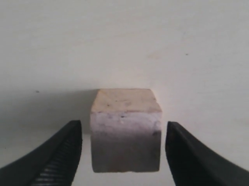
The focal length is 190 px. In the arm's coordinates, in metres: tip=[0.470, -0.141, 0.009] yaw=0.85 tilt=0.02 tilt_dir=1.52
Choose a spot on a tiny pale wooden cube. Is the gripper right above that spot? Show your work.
Tiny pale wooden cube: pixel (127, 130)
Going straight down, the gripper lands at: (126, 135)
Gap right in the image ≈ 0.000 m
Gap up in the image ≈ 0.012 m
Image right, in the arm's axes = (cos(yaw), sin(yaw)) = (cos(0.85), sin(0.85)) = (0.660, 0.751)
Image up, in the arm's axes = (-sin(yaw), cos(yaw)) = (-0.751, 0.660)
Move = gap right × image right + gap up × image up = 0.000 × (0.660, 0.751) + 0.012 × (-0.751, 0.660) = (-0.009, 0.008) m
Goal = tip + move = (0.470, -0.141) + (-0.009, 0.008) = (0.461, -0.133) m
Distance to move = √((-0.009)² + 0.008²) = 0.012 m
Lined up (within 0.02 m)? 0.012 < 0.02, so yes
